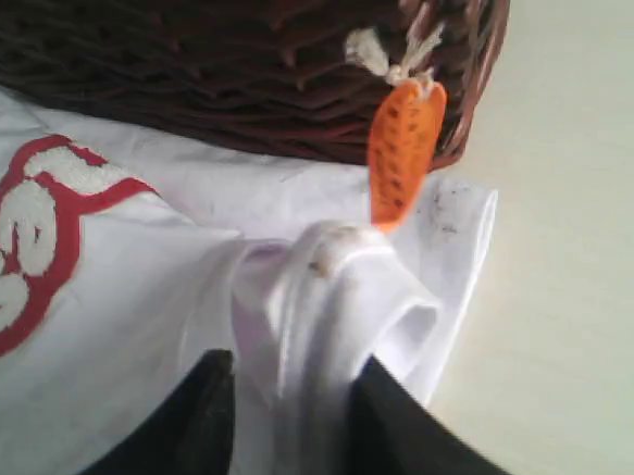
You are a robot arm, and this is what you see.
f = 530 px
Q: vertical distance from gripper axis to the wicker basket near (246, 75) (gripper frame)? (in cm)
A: 6.1 cm up
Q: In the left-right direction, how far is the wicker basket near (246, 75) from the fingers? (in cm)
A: 1.4 cm to the left
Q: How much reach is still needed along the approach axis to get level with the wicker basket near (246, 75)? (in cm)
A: approx. 10.9 cm
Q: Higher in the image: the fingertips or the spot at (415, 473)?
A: the fingertips
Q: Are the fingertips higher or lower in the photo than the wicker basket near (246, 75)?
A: lower
